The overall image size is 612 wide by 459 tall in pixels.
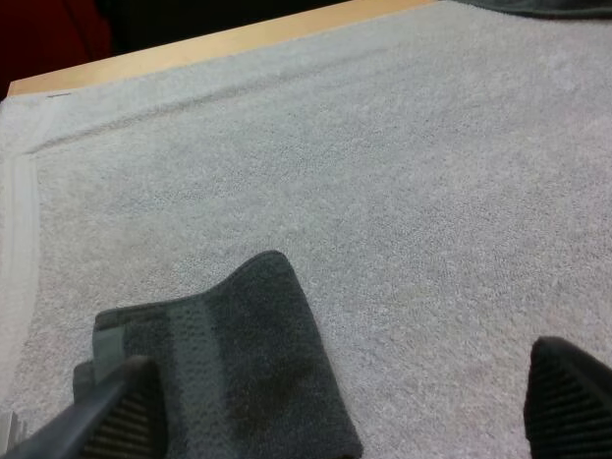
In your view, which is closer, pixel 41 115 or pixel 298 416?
pixel 298 416

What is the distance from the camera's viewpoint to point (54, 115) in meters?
0.501

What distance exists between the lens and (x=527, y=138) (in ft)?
1.296

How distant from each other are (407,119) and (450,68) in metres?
0.070

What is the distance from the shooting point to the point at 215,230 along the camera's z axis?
0.374m

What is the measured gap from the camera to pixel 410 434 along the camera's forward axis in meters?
0.266

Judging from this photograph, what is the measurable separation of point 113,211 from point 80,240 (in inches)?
1.25

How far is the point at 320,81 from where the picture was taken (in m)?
0.471

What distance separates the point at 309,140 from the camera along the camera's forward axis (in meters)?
0.422

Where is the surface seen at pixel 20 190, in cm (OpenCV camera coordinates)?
(-20.2, -2.8, 43.1)

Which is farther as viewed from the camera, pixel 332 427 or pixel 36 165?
pixel 36 165

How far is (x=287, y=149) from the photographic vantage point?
41.9cm

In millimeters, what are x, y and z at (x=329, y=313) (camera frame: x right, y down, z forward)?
(13, 44, 317)

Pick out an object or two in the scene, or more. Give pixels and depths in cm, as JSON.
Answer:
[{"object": "folded towel", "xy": [237, 368], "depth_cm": 30.2}]

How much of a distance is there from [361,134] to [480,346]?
18.3 centimetres

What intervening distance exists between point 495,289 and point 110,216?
0.251m

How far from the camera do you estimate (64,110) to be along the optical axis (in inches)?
19.82
